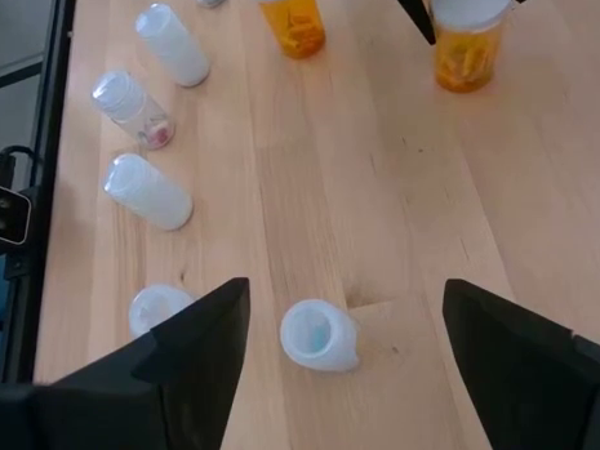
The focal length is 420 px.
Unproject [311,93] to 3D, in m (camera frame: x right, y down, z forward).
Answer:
(0.009, -0.102, 0.324)

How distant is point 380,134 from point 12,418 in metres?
0.28

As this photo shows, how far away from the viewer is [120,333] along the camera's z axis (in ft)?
0.98

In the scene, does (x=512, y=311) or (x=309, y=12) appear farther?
(x=309, y=12)

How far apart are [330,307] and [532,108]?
191 mm

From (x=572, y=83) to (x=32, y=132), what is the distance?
45.6 centimetres

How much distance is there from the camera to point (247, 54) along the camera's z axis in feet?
1.18

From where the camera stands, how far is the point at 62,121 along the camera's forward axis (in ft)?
1.32

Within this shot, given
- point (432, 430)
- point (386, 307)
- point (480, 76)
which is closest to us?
point (432, 430)

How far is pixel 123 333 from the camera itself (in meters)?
0.30

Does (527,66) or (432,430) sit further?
(527,66)

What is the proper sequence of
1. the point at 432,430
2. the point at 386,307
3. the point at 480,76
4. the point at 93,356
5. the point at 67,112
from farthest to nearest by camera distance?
the point at 67,112 > the point at 93,356 > the point at 480,76 > the point at 386,307 > the point at 432,430

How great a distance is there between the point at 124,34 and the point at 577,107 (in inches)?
15.91

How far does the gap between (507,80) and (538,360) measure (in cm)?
26.3

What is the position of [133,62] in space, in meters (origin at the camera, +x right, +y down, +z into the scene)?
(-0.158, -0.154, 0.400)

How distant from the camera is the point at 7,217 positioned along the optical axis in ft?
1.08

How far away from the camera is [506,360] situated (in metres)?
0.08

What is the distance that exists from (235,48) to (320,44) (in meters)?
0.08

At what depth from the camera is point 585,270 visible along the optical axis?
0.740 ft

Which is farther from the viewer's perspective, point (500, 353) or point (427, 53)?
point (427, 53)

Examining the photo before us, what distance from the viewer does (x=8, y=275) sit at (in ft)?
1.12

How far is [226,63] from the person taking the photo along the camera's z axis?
36.3cm

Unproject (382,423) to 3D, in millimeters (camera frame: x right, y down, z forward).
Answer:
(46, 109, 229)
